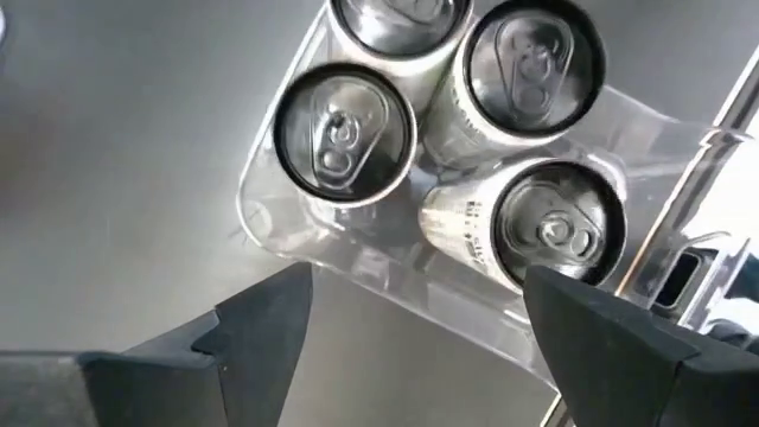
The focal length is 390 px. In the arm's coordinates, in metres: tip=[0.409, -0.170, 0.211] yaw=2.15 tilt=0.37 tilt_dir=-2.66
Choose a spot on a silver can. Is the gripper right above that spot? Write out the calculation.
Silver can: at (399, 36)
Spot straight below the gripper: (387, 246)
Gap right in the image ≈ -0.003 m
Gap up in the image ≈ 0.088 m
Image right, in the arm's axes = (cos(yaw), sin(yaw)) = (cos(2.15), sin(2.15)) = (-0.547, 0.837)
Image up, in the arm's axes = (-sin(yaw), cos(yaw)) = (-0.837, -0.547)
Move = gap right * image right + gap up * image up = -0.003 * (-0.547, 0.837) + 0.088 * (-0.837, -0.547) = (-0.072, -0.051) m
Target = tip + move = (0.409, -0.170) + (-0.072, -0.051) = (0.337, -0.221) m
Distance to move = sqrt((-0.072)^2 + (-0.051)^2) = 0.088 m
Lined up (within 0.02 m)? 0.088 >= 0.02, so no
